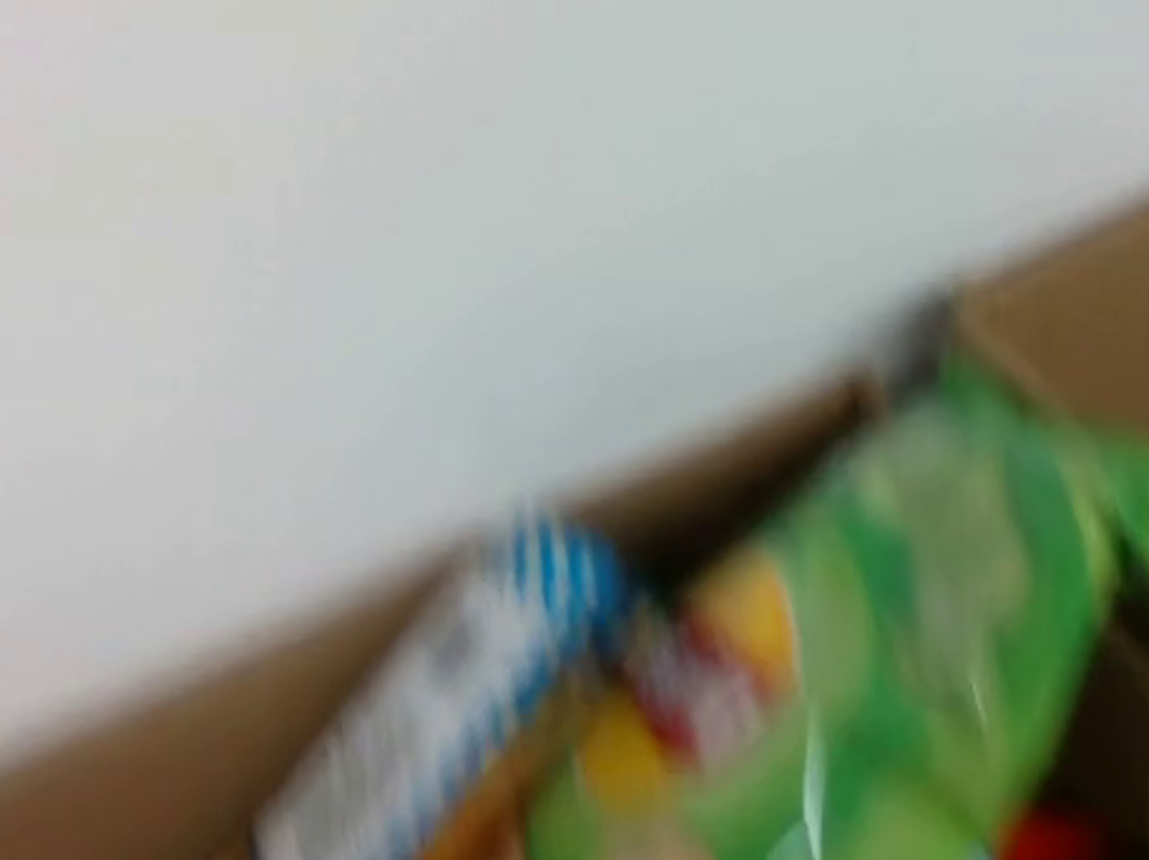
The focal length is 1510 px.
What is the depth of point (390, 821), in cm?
36.4
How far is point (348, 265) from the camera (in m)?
0.390
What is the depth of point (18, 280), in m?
0.356
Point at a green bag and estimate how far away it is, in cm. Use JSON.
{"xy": [815, 750], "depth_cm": 31.7}
